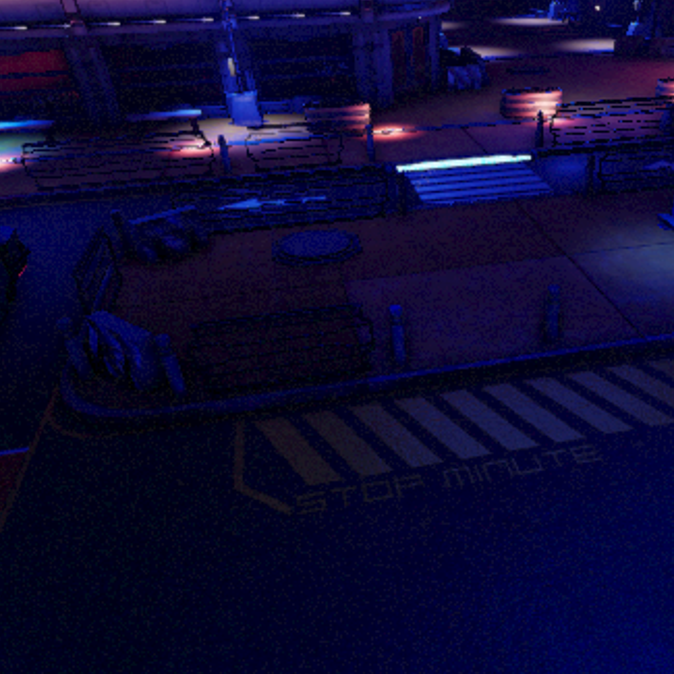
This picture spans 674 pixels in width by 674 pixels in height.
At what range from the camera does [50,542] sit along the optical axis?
29.6ft

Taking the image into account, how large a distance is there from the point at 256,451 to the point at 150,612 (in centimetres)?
294

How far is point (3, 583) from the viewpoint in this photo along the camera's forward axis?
850 centimetres

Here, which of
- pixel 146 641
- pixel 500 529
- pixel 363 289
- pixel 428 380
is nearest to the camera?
pixel 146 641

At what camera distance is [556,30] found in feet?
148

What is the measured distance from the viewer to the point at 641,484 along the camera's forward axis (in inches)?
327

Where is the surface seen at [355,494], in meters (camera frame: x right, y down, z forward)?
(0.28, 2.18, 8.98)

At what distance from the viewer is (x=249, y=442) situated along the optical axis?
10.3 meters

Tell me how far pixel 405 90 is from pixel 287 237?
15609mm

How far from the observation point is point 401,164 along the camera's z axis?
2153 centimetres

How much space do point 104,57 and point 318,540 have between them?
2405 cm

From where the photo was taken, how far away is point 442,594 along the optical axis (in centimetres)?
726

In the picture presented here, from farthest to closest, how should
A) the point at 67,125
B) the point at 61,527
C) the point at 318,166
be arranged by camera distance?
1. the point at 67,125
2. the point at 318,166
3. the point at 61,527

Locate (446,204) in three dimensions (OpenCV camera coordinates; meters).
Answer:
(3.03, -3.42, 18.10)

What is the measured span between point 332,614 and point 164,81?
2496 centimetres

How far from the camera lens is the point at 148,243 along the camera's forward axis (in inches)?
637

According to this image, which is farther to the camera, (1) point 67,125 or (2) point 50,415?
(1) point 67,125

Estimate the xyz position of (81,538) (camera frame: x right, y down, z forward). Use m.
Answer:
(-3.20, 2.65, 9.01)

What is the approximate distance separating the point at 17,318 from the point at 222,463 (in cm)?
712

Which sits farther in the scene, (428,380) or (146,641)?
(428,380)

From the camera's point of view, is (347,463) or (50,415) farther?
(50,415)

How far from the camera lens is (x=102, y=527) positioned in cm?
912

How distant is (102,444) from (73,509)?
1.40 m
